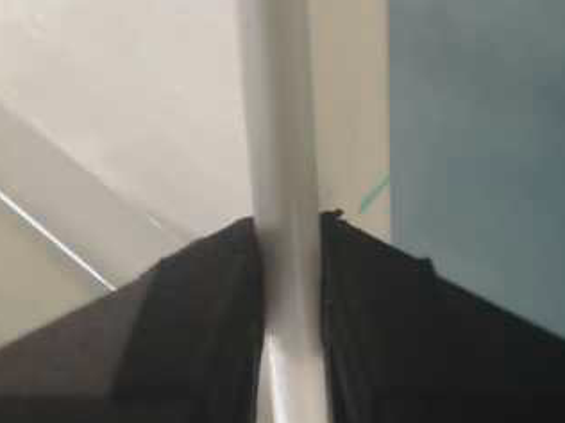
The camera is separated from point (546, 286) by 44.3 centimetres.
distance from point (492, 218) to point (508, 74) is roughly 6.4 centimetres
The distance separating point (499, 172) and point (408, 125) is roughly 5.0 centimetres.
